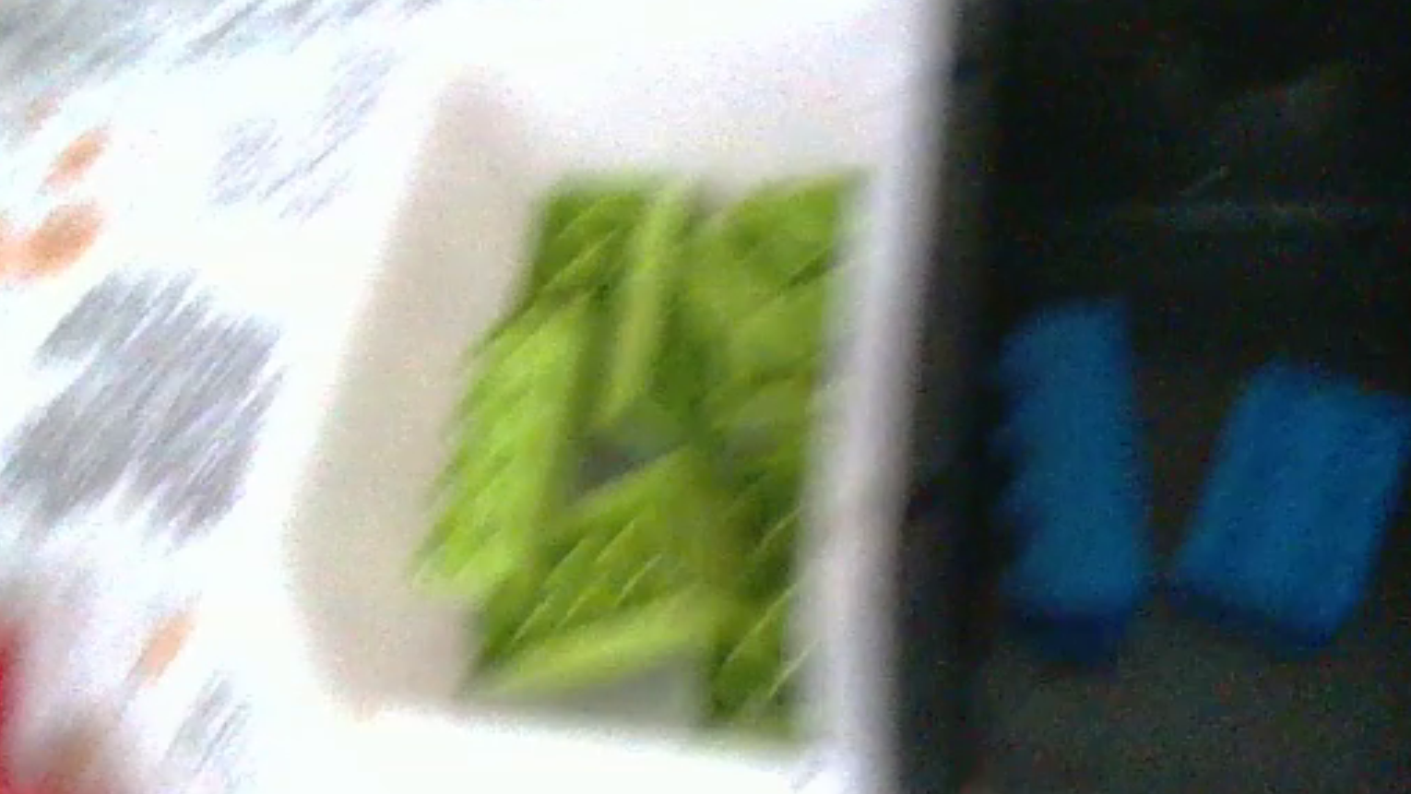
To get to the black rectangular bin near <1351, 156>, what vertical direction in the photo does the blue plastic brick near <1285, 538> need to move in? Up
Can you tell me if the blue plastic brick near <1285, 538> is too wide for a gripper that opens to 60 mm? No
